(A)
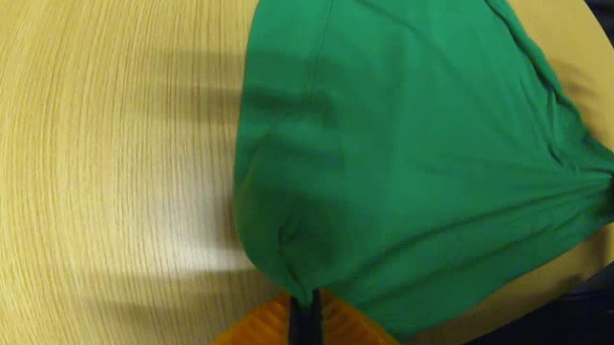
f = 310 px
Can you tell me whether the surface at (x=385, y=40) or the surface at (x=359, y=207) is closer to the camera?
The surface at (x=359, y=207)
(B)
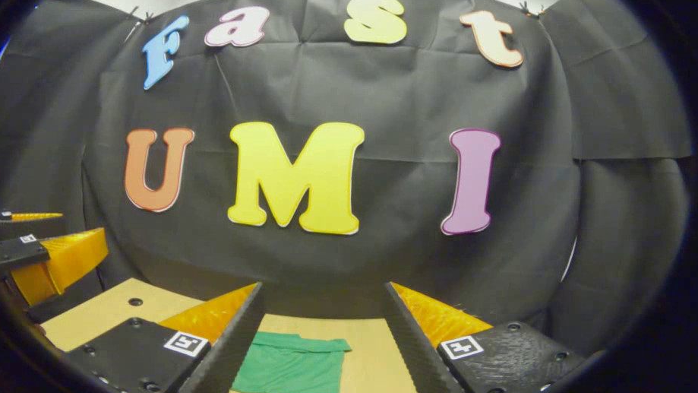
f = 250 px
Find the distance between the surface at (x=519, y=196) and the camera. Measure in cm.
About 60.9 centimeters
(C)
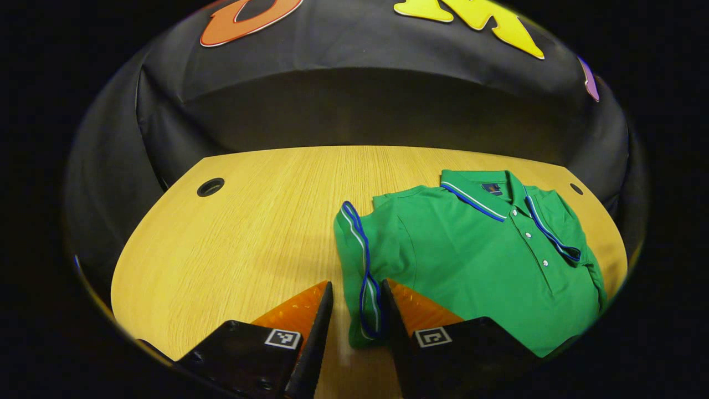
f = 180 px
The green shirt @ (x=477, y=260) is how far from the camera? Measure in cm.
About 12.3 centimeters
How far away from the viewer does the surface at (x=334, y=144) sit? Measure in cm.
About 26.9 centimeters
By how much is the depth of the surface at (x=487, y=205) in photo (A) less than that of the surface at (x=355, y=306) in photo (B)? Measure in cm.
45.5 centimeters
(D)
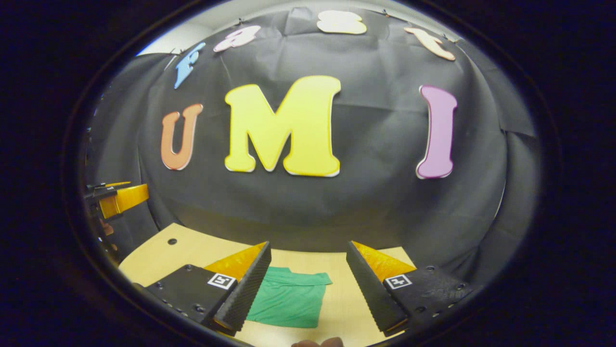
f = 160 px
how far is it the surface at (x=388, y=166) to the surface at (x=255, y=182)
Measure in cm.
About 36.8 centimeters
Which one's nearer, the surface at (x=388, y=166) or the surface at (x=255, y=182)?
The surface at (x=388, y=166)
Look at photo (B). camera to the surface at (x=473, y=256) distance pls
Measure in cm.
About 63.0 centimeters
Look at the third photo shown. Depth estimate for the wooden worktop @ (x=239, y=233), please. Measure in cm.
About 14.7 centimeters
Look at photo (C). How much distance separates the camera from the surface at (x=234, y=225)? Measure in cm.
About 15.2 centimeters
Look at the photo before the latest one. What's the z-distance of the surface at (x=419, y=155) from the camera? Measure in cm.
About 25.3 centimeters
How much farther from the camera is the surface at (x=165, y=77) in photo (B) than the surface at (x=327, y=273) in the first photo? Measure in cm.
40.5 centimeters
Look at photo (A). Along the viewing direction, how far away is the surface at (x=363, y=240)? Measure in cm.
About 17.5 centimeters
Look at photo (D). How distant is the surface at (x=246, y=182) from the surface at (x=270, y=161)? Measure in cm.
About 10.5 centimeters
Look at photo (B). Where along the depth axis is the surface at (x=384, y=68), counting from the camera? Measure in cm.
About 61.5 centimeters
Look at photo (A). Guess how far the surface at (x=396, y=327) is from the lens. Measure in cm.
About 18.1 centimeters
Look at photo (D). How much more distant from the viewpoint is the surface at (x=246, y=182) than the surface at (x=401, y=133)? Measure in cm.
About 9.3 centimeters
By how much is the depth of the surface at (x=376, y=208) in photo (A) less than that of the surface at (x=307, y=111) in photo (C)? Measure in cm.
4.5 centimeters
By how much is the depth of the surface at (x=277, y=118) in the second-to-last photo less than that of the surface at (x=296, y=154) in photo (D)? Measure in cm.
16.9 centimeters
